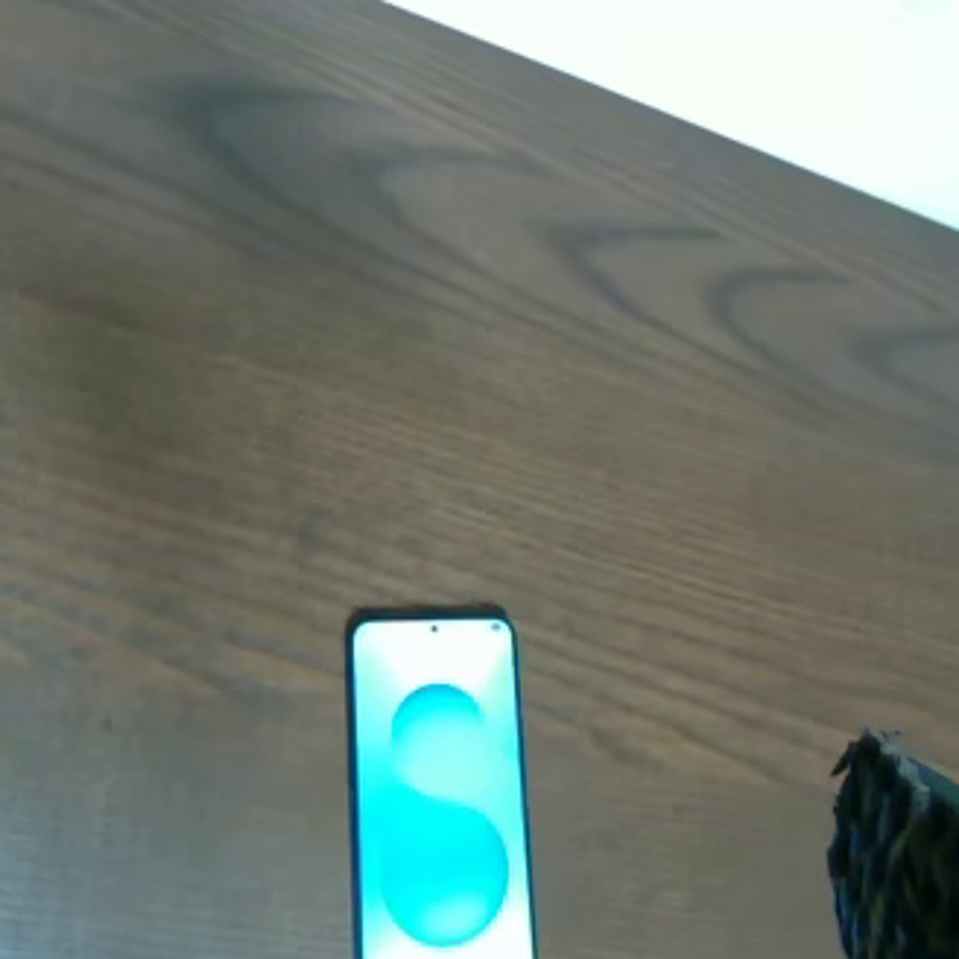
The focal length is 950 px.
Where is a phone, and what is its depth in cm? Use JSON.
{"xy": [434, 662], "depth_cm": 39.7}
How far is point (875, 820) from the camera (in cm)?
8.9
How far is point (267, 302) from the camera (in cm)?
42.0
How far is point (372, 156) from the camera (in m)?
0.456
